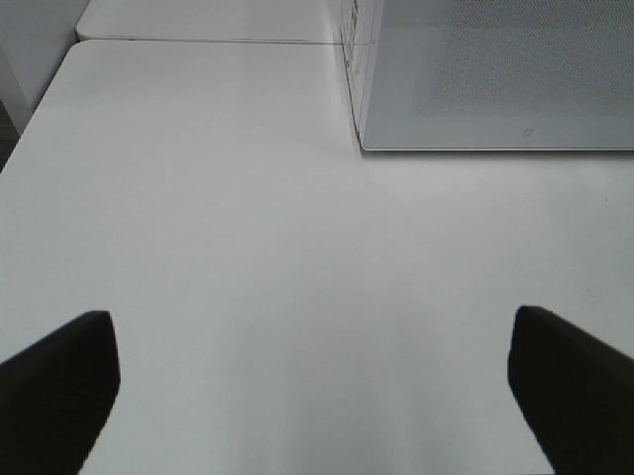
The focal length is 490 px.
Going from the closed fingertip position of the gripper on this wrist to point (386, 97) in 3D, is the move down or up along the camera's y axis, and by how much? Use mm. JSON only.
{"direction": "up", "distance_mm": 145}

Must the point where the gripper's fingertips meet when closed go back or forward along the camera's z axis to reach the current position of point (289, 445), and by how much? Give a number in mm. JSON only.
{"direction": "forward", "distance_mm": 200}

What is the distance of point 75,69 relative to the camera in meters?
0.620

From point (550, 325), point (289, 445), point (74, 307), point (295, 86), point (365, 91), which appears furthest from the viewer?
point (295, 86)

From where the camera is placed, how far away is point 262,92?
1.968 feet

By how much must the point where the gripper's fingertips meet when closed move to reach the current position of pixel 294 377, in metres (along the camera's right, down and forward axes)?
(-0.015, 0.085, 0.233)

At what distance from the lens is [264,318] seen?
1.270 ft

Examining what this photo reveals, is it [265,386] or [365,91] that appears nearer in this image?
[265,386]

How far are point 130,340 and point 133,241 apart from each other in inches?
3.93

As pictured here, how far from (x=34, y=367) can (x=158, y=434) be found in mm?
266

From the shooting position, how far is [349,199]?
0.483m

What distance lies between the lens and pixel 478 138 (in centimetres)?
51.5

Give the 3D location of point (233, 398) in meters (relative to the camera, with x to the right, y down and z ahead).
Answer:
(-0.057, 0.127, 0.341)

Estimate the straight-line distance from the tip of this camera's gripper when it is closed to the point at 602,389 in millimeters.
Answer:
61

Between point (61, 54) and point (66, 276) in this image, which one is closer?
point (66, 276)

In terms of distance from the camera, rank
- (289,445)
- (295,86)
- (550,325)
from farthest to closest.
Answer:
(295,86)
(289,445)
(550,325)

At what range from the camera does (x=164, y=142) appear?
0.532 m

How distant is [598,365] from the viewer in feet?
0.295

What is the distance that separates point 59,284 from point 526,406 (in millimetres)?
384

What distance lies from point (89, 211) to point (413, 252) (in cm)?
30.2

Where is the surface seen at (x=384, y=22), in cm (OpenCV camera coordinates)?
(5.9, -16.4, 41.7)

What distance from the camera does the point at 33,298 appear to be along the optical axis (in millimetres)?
391

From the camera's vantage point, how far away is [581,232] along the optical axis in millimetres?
463

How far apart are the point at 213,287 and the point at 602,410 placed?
34.6 cm

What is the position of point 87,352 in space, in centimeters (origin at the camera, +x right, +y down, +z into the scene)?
(-4.8, 2.9, 10.5)

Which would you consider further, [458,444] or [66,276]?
[66,276]
